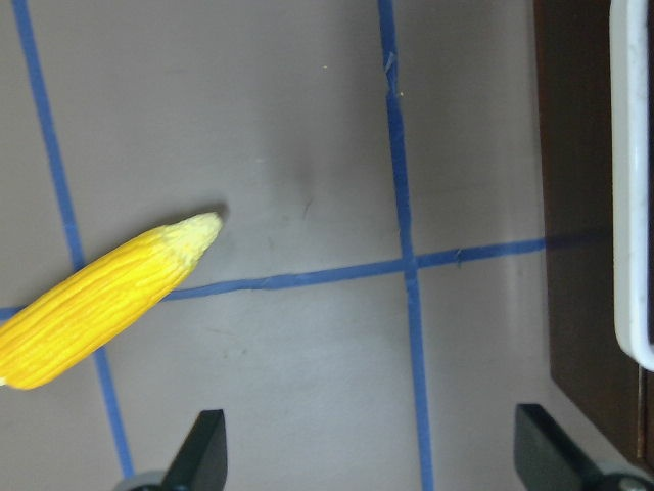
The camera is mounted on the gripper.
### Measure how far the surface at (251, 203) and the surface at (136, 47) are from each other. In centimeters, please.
12.9 cm

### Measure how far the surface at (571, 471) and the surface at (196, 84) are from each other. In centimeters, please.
31.1 cm

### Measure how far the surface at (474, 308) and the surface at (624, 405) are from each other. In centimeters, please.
12.1 cm

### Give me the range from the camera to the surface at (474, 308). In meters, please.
0.378 m

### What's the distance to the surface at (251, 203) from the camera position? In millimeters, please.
351 mm

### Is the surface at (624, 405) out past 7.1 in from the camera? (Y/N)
Y

